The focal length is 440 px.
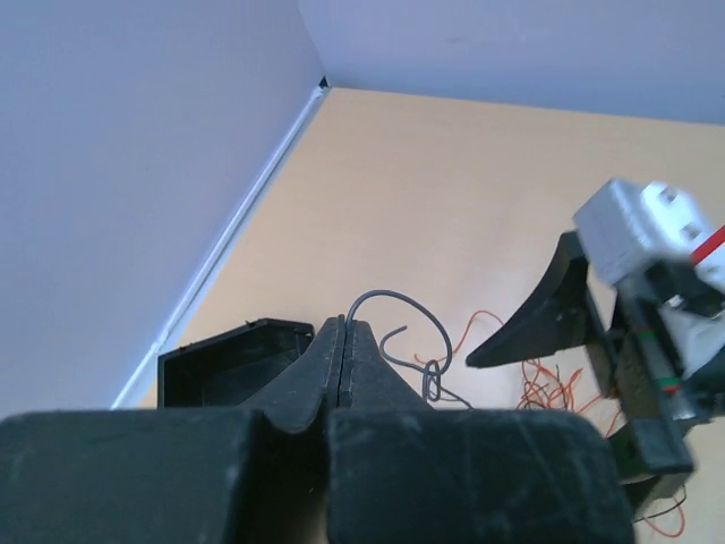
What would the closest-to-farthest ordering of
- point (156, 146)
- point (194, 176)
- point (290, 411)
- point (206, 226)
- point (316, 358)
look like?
point (290, 411)
point (316, 358)
point (156, 146)
point (194, 176)
point (206, 226)

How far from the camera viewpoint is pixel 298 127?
30.84 inches

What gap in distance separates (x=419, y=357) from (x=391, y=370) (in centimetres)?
43.5

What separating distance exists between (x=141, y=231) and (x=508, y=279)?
1.538 ft

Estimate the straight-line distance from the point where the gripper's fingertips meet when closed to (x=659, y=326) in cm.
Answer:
14.5

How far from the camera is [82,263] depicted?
50.8cm

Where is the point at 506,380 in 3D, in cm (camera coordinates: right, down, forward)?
(15.5, 11.2, 48.5)

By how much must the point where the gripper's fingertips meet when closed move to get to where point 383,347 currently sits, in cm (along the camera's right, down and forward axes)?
(2.7, 6.7, 39.0)

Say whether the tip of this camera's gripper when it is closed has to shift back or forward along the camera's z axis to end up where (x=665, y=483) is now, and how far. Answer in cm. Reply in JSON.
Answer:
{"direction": "forward", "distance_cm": 3.2}

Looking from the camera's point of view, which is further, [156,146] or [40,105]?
[156,146]

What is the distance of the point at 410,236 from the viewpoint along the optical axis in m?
0.607

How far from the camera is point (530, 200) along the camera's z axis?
0.587 m

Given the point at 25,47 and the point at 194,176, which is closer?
the point at 25,47

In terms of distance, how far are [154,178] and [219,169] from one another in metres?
0.115

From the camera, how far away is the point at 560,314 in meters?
0.265

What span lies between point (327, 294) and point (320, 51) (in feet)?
1.544

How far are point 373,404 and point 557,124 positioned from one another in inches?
26.40

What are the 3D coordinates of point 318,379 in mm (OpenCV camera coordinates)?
(-10, 21, 92)

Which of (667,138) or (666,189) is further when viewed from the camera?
(667,138)

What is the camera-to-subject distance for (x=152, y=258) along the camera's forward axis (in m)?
0.596

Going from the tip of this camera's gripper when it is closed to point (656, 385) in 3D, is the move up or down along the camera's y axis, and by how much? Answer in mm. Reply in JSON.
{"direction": "down", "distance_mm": 29}

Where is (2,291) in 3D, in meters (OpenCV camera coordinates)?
(-0.366, 0.014, 0.442)

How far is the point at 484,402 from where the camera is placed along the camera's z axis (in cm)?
48.0

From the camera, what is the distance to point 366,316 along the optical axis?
1.855 feet

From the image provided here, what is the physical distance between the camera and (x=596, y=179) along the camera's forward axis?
57.7 centimetres

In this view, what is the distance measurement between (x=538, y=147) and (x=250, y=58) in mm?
443

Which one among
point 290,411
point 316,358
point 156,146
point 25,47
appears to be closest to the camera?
point 290,411
